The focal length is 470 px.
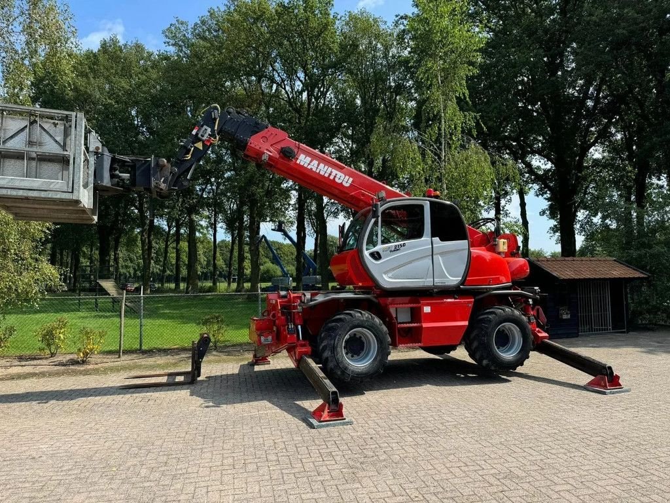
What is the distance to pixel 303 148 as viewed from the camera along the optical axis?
8.91 m

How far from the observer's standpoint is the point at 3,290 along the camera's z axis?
10539mm

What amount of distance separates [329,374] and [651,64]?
71.8 ft

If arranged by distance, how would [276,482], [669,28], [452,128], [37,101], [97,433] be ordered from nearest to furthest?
[276,482], [97,433], [452,128], [669,28], [37,101]

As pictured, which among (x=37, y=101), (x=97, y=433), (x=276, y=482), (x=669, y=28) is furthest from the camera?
(x=37, y=101)

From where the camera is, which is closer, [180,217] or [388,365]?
[388,365]

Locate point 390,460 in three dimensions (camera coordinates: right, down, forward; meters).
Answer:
(0.58, 2.18, 4.91)

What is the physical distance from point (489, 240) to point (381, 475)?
6236mm

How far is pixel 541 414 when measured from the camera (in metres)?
6.47

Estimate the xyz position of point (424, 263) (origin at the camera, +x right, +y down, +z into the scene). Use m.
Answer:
(1.60, 0.21, 8.34)

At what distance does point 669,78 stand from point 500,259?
17.6 m

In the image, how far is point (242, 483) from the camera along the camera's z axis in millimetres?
4426

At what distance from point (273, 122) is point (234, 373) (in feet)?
67.4

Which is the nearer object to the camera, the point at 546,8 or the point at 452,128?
the point at 452,128

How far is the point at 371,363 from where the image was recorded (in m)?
7.74

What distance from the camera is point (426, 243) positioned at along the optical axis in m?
8.35

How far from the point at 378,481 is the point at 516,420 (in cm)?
267

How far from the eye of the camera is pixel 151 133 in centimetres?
3428

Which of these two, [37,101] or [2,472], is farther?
[37,101]

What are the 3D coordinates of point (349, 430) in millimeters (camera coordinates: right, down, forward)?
(185, 2246, 5902)

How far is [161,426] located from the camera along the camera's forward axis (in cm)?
625

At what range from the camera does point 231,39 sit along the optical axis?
2658 centimetres

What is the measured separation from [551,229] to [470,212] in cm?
2242
